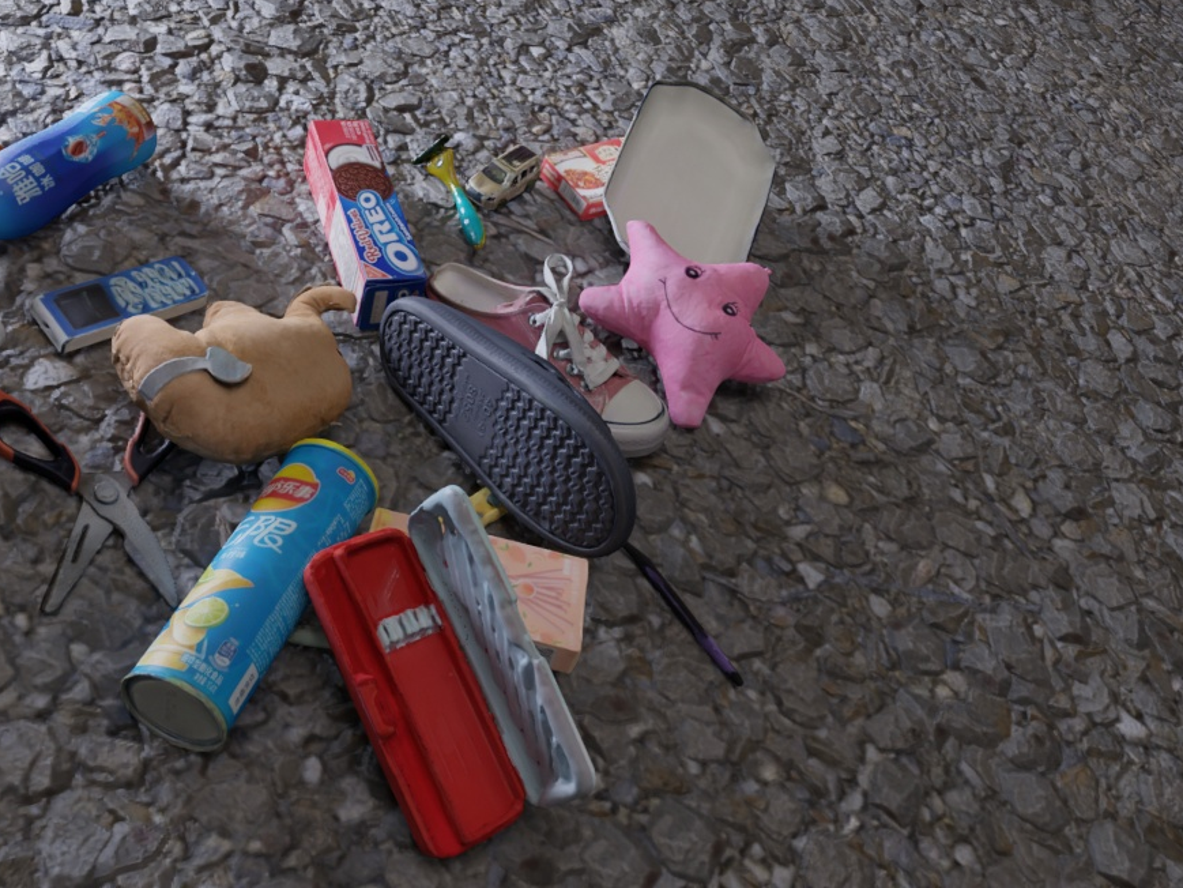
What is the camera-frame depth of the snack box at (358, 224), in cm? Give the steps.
Opposite edges: (310, 122), (383, 314)
Real span across the view ≈ 17.6 cm
Apparent span = sqrt((383 - 310)^2 + (314 - 122)^2) = 205 px
Focal length ≈ 1250 px
Depth = focal length * real span / apparent span = 1250 * 17.6 / 205 = 107.3 cm
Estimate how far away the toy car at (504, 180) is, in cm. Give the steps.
Opposite edges: (472, 200), (539, 154)
Real span across the view ≈ 7.7 cm
Apparent span = sqrt((539 - 472)^2 + (200 - 154)^2) = 81 px
Depth = focal length * real span / apparent span = 1250 * 7.7 / 81 = 118.8 cm
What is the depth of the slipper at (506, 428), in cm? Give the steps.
Opposite edges: (397, 300), (627, 541)
Real span across the view ≈ 25.0 cm
Apparent span = sqrt((627 - 397)^2 + (541 - 300)^2) = 333 px
Depth = focal length * real span / apparent span = 1250 * 25.0 / 333 = 93.8 cm
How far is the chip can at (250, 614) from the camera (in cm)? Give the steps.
Opposite edges: (356, 454), (155, 733)
Real span across the view ≈ 22.0 cm
Apparent span = sqrt((356 - 155)^2 + (733 - 454)^2) = 344 px
Depth = focal length * real span / apparent span = 1250 * 22.0 / 344 = 79.9 cm
